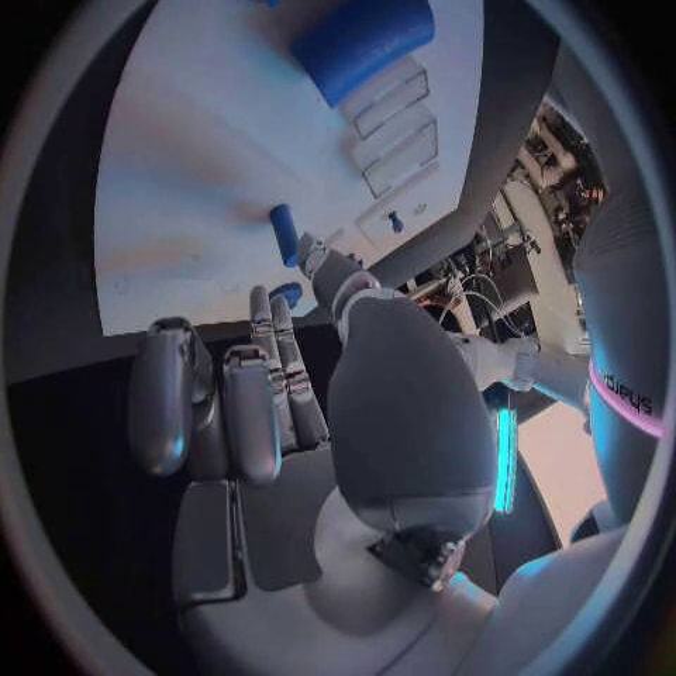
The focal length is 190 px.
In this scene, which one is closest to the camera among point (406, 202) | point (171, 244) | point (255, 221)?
point (171, 244)

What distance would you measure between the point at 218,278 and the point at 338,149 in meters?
0.152

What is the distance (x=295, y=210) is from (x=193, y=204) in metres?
0.084

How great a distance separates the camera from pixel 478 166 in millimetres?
182

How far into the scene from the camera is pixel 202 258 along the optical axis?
139 millimetres

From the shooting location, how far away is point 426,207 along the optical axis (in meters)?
0.235

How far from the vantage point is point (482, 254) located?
3.855ft

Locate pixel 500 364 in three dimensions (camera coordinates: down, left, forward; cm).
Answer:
(5.1, -40.6, 35.4)

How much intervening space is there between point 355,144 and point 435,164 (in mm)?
113

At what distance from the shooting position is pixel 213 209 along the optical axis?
0.348ft

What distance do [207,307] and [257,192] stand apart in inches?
6.11

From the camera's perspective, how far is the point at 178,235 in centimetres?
10.4

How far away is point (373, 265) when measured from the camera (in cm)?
37.3

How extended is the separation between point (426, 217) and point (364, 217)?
0.452 ft

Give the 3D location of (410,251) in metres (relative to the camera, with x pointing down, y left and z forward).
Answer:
(-0.157, -0.175, 0.394)

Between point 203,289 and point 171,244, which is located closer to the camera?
point 171,244

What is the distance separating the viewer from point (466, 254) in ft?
2.416

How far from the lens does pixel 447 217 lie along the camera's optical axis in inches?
11.93

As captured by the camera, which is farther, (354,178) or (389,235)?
(389,235)

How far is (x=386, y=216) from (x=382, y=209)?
20mm

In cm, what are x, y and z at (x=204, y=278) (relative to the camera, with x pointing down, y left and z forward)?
(-4.9, 13.0, 16.4)

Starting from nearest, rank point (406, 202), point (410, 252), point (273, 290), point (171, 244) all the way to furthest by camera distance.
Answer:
point (171, 244), point (406, 202), point (273, 290), point (410, 252)

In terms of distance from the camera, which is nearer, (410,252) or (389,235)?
(389,235)
